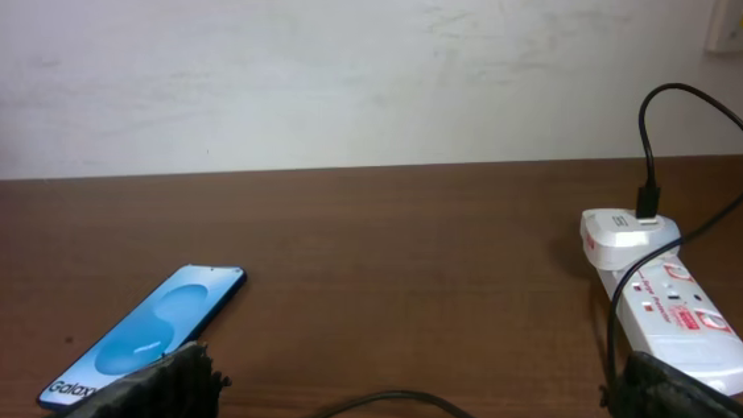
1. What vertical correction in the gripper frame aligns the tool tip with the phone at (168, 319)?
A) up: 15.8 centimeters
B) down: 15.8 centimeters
B
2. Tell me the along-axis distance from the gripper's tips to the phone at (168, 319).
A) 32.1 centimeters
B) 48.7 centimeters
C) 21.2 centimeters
C
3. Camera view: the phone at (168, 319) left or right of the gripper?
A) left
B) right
A
